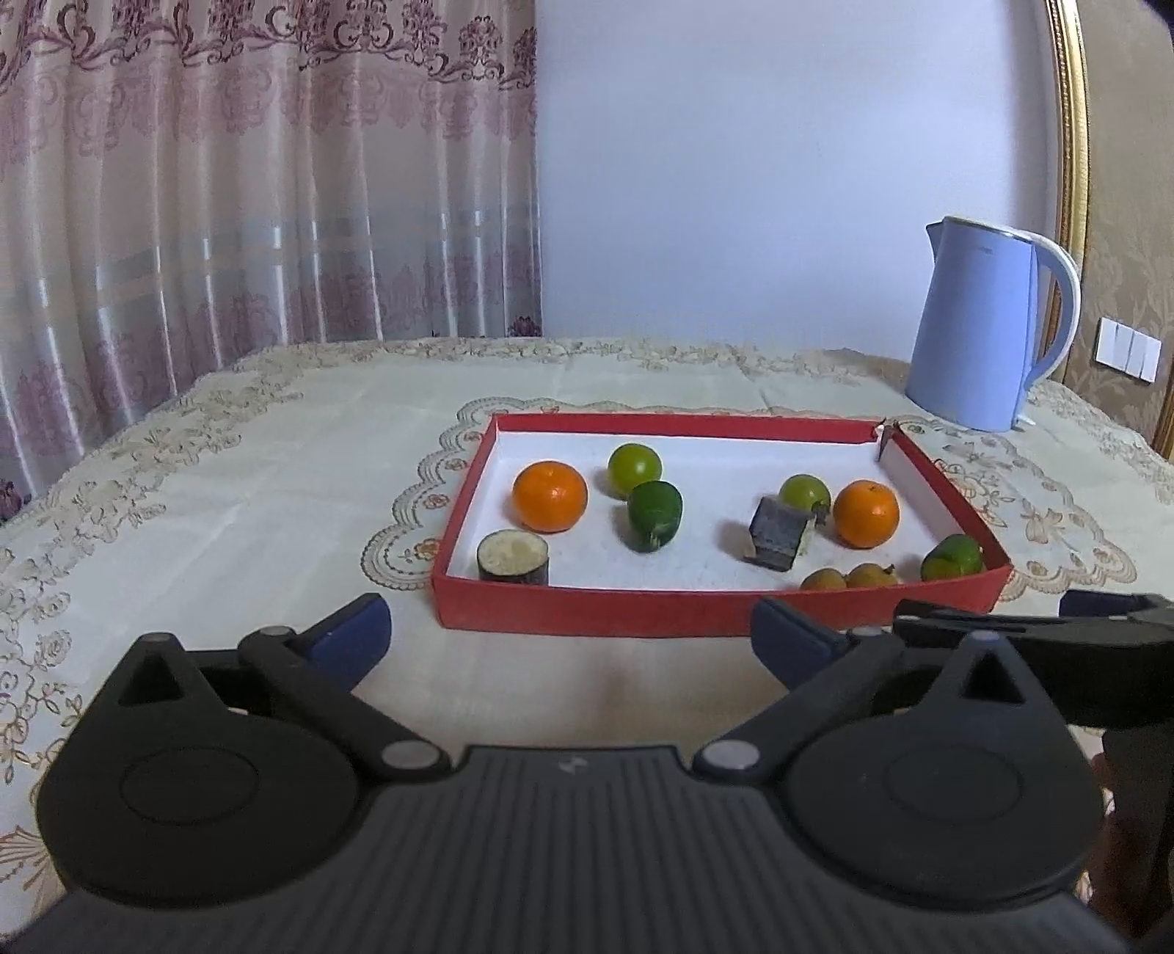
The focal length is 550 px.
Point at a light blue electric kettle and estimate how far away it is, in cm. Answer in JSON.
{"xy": [984, 330], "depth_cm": 44.7}
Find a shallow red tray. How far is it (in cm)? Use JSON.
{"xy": [587, 609], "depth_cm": 23.2}
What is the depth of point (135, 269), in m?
0.546
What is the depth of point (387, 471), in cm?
38.5
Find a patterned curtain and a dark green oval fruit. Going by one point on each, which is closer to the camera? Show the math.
Patterned curtain: pixel (219, 183), depth ≈ 65.7 cm
Dark green oval fruit: pixel (656, 514), depth ≈ 28.8 cm
Depths: 28.8 < 65.7
Answer: dark green oval fruit
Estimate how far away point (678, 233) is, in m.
1.138
